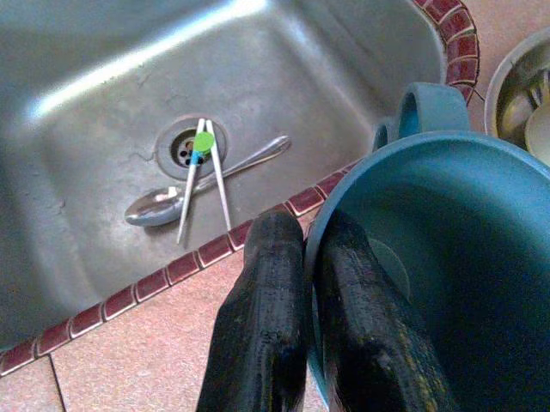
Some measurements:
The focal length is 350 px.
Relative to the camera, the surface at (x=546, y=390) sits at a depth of 8.3 centimeters.
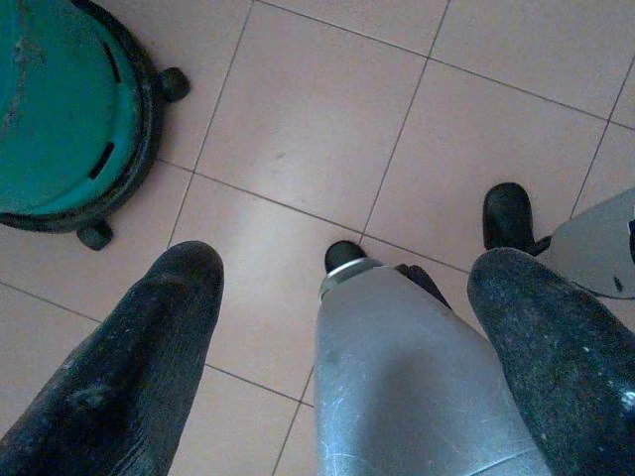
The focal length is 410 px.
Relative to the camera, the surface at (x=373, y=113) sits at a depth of 61.9 centimeters.
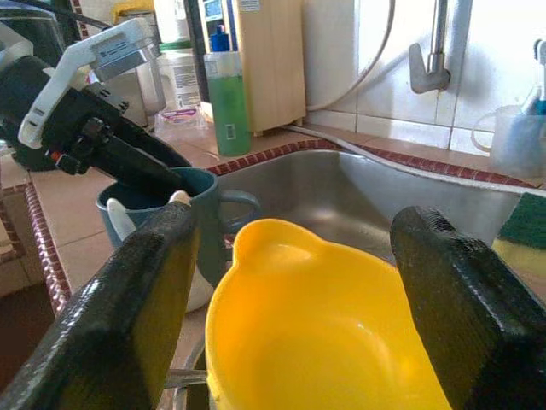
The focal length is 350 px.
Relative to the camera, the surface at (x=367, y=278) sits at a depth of 18.3 centimeters.
